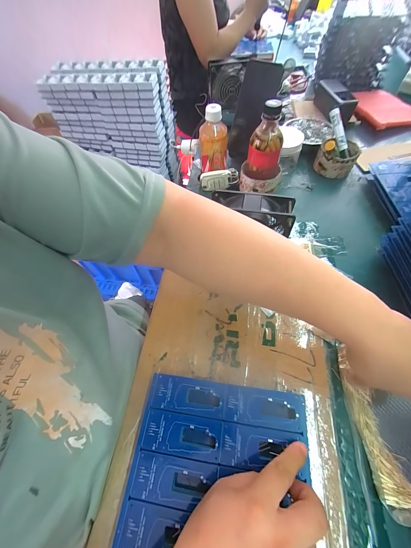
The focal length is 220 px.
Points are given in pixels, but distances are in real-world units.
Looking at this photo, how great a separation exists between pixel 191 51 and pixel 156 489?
123.3cm

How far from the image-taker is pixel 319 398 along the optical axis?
28.5 cm

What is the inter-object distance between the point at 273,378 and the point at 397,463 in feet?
0.48

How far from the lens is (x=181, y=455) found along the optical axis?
0.25 metres

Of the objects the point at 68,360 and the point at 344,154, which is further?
the point at 344,154

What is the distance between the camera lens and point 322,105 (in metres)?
0.63

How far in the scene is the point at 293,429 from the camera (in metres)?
0.25

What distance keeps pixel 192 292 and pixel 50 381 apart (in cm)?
21.6

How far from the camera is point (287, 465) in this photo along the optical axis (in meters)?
0.21

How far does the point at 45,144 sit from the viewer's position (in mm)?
177

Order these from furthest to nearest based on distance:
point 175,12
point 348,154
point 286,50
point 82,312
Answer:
point 286,50
point 175,12
point 348,154
point 82,312

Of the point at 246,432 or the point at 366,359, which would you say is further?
the point at 246,432

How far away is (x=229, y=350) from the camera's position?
1.054 ft

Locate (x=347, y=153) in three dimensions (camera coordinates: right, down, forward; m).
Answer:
(0.314, -0.268, 0.492)

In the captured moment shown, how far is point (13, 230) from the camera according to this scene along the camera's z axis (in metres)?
0.17

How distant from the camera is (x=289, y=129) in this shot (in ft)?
1.66

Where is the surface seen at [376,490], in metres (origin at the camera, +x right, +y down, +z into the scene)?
(0.183, 0.233, 0.238)

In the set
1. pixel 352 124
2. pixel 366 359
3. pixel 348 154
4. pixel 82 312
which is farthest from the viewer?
pixel 352 124

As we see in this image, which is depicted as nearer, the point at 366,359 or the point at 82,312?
the point at 366,359

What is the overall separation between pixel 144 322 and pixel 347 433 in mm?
378

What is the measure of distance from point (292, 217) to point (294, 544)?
12.11 inches

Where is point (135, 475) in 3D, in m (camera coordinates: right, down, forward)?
(-0.078, 0.222, 0.244)

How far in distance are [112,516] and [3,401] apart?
175 mm
